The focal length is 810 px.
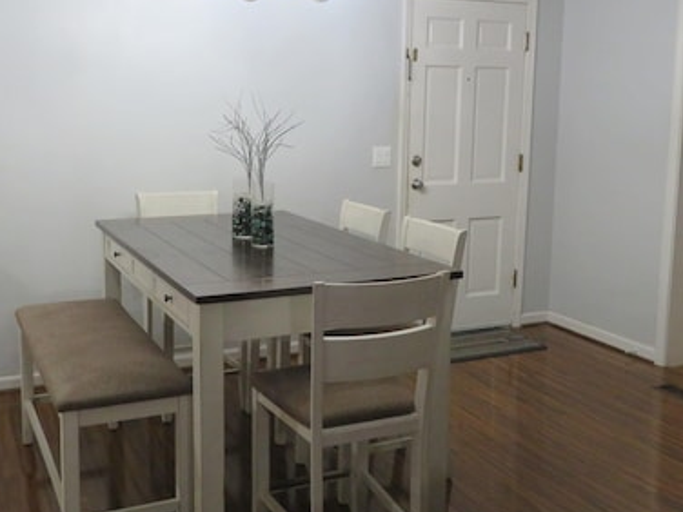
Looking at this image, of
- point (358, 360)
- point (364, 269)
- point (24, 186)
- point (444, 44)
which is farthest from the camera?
point (444, 44)

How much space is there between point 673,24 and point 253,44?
2.23m

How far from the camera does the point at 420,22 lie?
4.60m

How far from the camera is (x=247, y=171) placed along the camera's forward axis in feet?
14.1

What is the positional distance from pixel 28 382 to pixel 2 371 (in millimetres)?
780

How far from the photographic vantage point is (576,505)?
9.80 ft

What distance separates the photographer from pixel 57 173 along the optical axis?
12.8ft

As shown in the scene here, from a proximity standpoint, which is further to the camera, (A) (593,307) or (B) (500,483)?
(A) (593,307)

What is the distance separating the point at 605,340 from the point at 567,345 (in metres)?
0.23

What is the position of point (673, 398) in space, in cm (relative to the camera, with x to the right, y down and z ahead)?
(162, 70, 407)

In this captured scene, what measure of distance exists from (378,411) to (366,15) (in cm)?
273

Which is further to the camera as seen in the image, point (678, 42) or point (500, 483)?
point (678, 42)

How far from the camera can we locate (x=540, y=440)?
3.54 m

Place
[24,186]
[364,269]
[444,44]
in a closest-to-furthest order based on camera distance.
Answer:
[364,269], [24,186], [444,44]

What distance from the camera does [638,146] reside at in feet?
15.0

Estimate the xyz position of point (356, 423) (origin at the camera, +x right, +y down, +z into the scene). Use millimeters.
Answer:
(43, 483, 2371)

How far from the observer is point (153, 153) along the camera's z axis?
4.10 m

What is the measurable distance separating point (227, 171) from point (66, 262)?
95cm

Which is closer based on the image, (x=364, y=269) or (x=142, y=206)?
(x=364, y=269)

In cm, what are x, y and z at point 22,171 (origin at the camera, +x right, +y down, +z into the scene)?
(-153, -41, 383)

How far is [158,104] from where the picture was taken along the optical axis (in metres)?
4.06

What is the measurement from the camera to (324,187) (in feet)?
14.9

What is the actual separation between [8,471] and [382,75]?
2785mm
